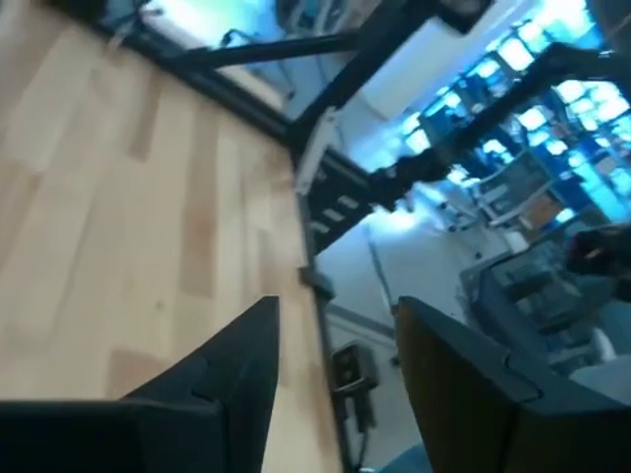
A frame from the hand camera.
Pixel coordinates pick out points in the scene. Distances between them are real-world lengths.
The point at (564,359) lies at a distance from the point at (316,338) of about 2.071 m.
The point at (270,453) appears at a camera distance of 0.361 m.
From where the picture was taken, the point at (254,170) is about 0.620 m away.
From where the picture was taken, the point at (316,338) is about 0.494 m away.
